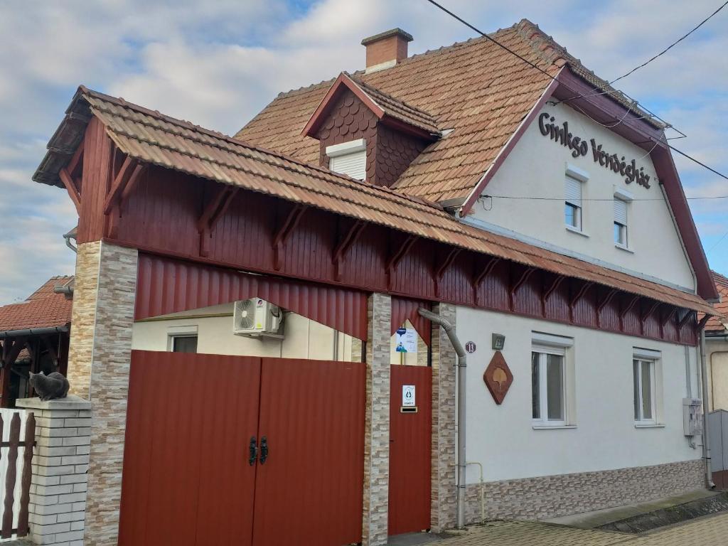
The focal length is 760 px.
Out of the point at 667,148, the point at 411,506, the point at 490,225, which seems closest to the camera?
the point at 411,506

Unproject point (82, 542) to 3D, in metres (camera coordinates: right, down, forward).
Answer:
(-2.35, 2.25, 6.35)

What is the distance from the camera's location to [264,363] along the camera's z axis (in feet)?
27.3

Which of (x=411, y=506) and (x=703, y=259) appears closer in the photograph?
(x=411, y=506)

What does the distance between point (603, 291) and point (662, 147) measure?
4.44 meters

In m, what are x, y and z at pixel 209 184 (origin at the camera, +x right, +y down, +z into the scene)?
(-1.60, -0.91, 7.85)

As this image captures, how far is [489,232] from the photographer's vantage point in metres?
11.8

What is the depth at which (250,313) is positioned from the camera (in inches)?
514

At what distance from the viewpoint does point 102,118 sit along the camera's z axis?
22.5 feet

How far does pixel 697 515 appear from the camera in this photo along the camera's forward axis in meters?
15.2

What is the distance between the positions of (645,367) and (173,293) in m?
12.4

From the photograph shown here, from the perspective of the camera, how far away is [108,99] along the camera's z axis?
23.8 ft

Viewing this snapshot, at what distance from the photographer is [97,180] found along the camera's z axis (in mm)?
7195

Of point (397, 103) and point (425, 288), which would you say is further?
point (397, 103)

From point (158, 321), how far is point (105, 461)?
9.44m

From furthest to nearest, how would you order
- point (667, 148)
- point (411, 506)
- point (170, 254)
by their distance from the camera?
point (667, 148), point (411, 506), point (170, 254)

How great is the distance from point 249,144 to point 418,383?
4.01 meters

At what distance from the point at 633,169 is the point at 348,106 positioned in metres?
6.88

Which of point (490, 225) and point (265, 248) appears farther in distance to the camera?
point (490, 225)

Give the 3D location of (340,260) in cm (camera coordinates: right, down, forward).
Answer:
(-28, -15, 916)

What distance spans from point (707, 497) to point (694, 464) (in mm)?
1132

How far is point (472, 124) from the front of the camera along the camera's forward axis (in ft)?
43.3

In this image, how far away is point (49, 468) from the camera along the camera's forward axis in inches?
243
